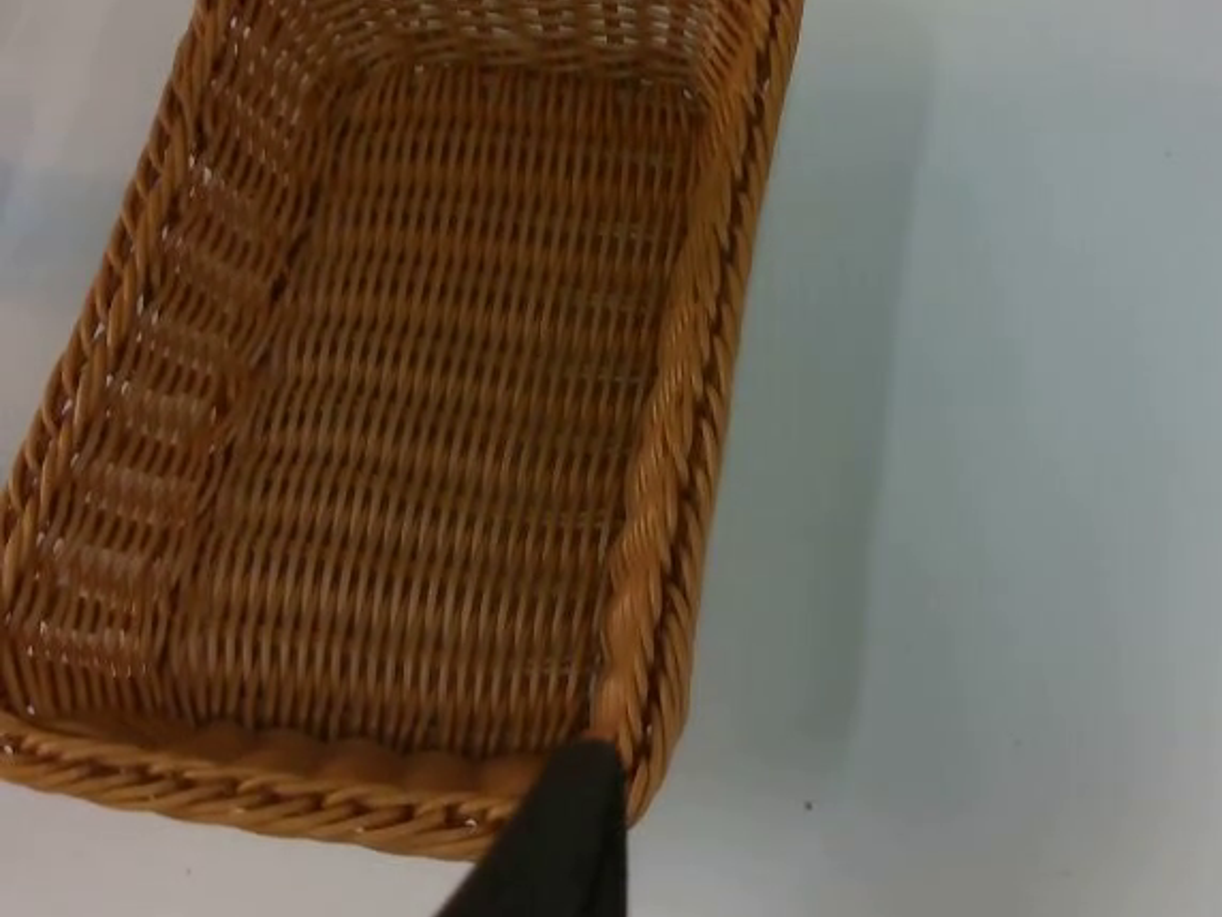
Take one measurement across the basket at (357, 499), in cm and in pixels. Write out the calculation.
Actual size ≈ 18.8 cm
Opposite edges: (83, 309), (726, 415)
Size in the image = √((726 − 83)² + (415 − 309)²) = 652 px
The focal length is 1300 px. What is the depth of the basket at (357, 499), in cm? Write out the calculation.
Depth = focal length × actual size / size in the image = 1300 × 18.8 / 652 = 37.5 cm
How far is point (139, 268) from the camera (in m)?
0.382
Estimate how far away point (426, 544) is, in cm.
39.6
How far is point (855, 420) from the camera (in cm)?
42.0
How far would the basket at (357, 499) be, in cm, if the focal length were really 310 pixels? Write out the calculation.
Depth = focal length × actual size / size in the image = 310 × 18.8 / 652 = 8.9 cm
